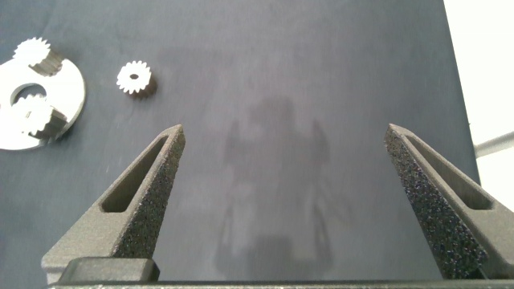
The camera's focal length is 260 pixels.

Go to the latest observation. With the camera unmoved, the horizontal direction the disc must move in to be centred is right.
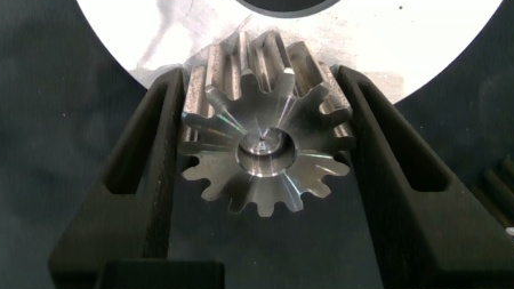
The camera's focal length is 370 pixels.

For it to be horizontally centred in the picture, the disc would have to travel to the left.
